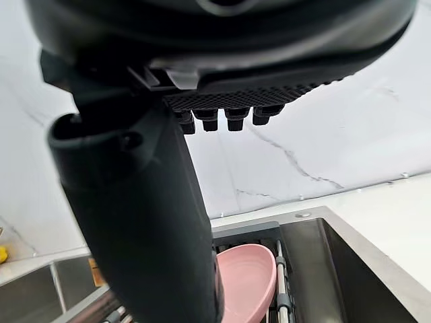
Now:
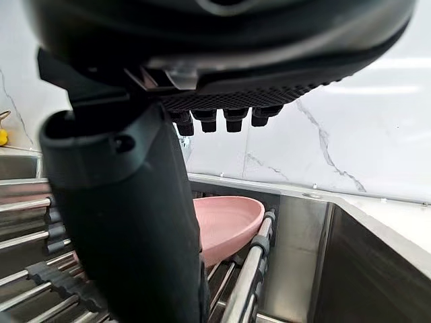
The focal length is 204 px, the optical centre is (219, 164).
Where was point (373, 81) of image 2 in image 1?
[311, 99]
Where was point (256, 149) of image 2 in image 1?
[242, 183]
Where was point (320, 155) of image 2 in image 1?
[295, 171]
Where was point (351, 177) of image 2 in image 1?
[326, 180]
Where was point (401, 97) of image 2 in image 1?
[337, 105]
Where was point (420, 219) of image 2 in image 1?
[390, 198]
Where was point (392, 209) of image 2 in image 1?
[367, 197]
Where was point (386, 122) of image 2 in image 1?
[334, 127]
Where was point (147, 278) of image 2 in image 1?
on the gripper
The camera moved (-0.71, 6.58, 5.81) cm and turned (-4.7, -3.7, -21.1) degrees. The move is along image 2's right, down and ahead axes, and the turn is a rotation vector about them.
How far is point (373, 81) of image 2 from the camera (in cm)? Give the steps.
In image 1: (311, 99)
Lens distortion: small
Corrected for the turn = (311, 99) rotated by (4.7, 3.7, 21.1) degrees = (351, 120)
Parallax in y = 120 - 81 = 39 px
Pixels from centre = 120 - 164 = -44 px
Depth = (focal length × move down - pixels from centre × move ahead) / parallax = (204 × 6.58 - (-44) × 5.81) / 39 = (1342.32 - (-255.64)) / 39 = 1597.96 / 39 = 41.0 cm
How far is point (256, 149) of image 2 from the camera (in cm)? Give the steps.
In image 1: (242, 183)
Lens distortion: small
Corrected for the turn = (242, 183) rotated by (4.7, 3.7, 21.1) degrees = (250, 176)
Parallax in y = 176 - 149 = 27 px
Pixels from centre = 176 - 164 = 12 px
Depth = (focal length × move down - pixels from centre × move ahead) / parallax = (204 × 6.58 - 12 × 5.81) / 27 = (1342.32 - 69.72) / 27 = 1272.6 / 27 = 47.1 cm
